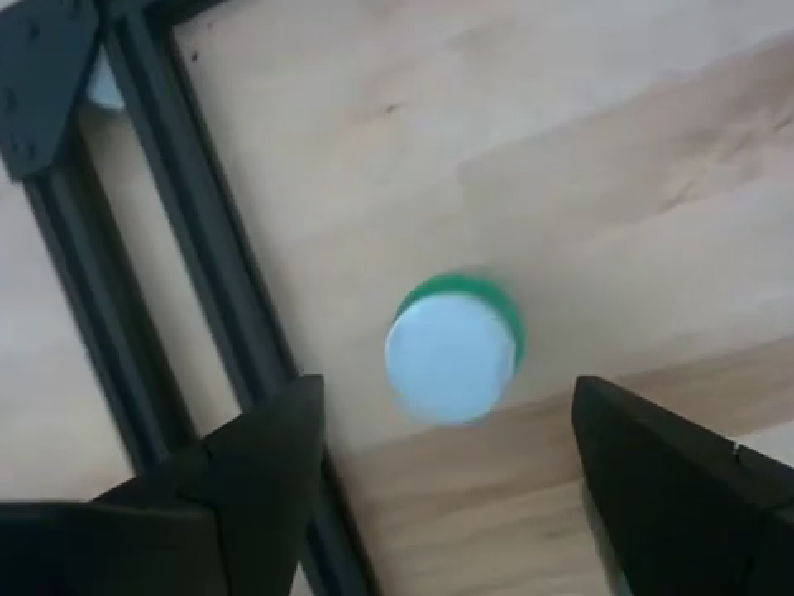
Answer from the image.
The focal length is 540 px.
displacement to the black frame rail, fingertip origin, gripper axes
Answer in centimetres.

16 centimetres left, 8 centimetres up and 12 centimetres forward

